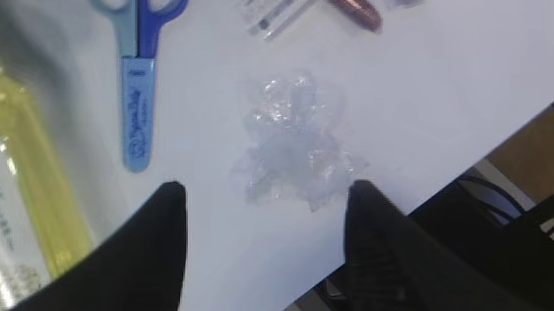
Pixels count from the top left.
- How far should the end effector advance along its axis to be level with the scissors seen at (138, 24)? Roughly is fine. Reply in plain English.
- Around 16 centimetres to go.
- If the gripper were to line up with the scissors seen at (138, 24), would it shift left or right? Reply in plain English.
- Looks like left.
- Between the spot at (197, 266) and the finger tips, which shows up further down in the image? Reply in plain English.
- In the image, the spot at (197, 266) appears further down.
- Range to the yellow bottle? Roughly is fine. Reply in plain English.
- About 21 centimetres from the camera.
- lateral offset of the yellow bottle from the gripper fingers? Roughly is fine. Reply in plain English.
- For the yellow bottle: 11 centimetres left.
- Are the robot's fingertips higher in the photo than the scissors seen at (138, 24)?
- No.
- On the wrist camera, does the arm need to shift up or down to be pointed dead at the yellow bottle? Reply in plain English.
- It has to go down to point at the yellow bottle.
